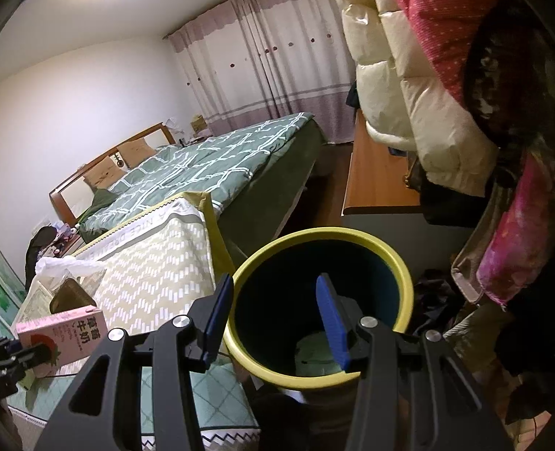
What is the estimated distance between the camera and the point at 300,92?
249.6 centimetres

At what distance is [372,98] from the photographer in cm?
26.7

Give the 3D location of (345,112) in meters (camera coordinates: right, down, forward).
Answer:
(0.836, -1.385, 2.416)

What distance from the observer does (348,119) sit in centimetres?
245.6

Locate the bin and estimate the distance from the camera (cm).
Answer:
[313,237], 33.7 cm

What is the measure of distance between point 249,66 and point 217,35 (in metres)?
0.748

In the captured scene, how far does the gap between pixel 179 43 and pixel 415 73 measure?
3.915m

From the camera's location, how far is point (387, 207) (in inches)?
21.16

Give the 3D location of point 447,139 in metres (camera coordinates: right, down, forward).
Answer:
(0.168, -0.085, 0.161)

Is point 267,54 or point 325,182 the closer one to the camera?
point 325,182

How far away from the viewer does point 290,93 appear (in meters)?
2.551

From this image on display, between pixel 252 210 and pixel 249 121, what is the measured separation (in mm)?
2441

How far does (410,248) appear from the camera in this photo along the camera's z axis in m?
0.558

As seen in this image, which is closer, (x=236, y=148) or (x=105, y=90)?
(x=236, y=148)

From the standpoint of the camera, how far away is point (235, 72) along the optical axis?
100.85 inches

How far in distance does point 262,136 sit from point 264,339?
150.6cm

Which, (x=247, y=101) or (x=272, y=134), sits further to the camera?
(x=247, y=101)

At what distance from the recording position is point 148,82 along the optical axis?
2382 mm
